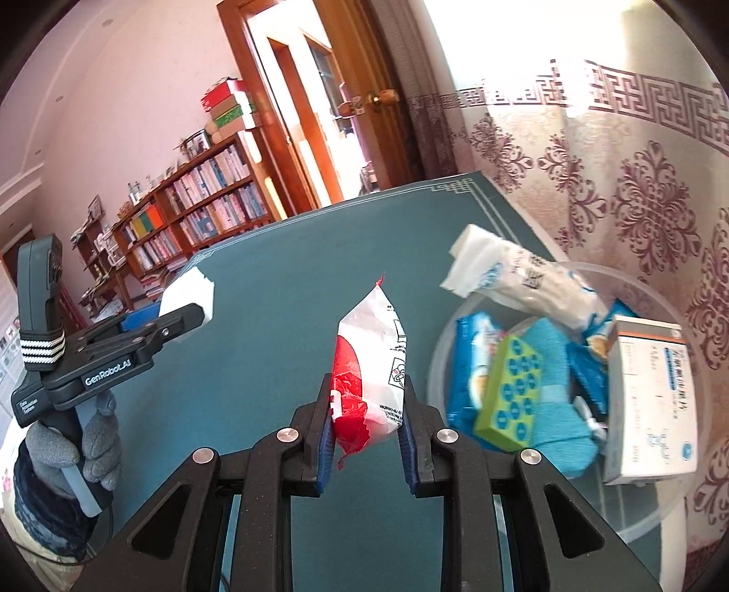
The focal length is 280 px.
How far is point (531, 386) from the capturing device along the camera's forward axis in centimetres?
13.1

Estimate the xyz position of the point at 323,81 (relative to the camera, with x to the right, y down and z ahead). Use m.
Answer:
(-0.491, -2.657, 2.466)

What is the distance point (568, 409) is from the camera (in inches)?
4.54

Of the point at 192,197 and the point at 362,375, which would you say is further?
the point at 192,197

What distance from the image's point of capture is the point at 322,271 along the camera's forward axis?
384mm

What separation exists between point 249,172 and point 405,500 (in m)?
1.516

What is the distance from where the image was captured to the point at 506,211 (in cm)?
36.2

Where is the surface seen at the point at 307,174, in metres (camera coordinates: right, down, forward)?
(-0.345, -0.806, 1.530)

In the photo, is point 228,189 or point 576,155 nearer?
point 576,155

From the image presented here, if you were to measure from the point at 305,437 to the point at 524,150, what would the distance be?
0.460 meters

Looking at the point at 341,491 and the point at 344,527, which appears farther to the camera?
the point at 341,491

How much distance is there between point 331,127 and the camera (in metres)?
2.522

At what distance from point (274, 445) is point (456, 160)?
96.8 cm

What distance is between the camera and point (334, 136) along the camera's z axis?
2.595 m

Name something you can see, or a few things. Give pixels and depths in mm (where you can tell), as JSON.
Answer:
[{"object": "basin", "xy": [647, 510]}, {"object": "sponge", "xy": [510, 387], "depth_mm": 125}, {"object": "medicine box", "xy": [649, 401]}, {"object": "snack packet", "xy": [372, 364], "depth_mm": 97}]

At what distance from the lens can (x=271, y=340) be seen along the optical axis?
30.7 cm

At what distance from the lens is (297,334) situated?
0.982 ft

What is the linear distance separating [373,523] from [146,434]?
297 mm
